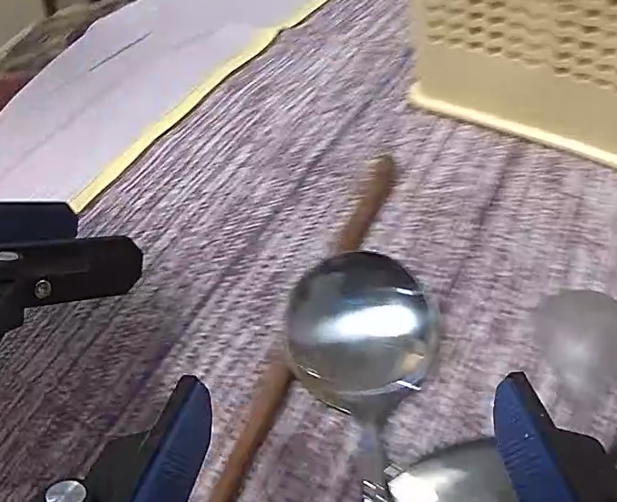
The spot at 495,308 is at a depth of 17.6 centimetres.
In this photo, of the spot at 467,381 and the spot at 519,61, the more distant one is the spot at 519,61.
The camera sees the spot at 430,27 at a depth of 22.6 centimetres.
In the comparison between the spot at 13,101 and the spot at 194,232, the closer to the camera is the spot at 194,232.
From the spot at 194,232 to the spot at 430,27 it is 13.2 centimetres.
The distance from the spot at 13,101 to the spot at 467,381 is 33.0 centimetres.
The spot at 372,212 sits 21.1 centimetres from the camera.
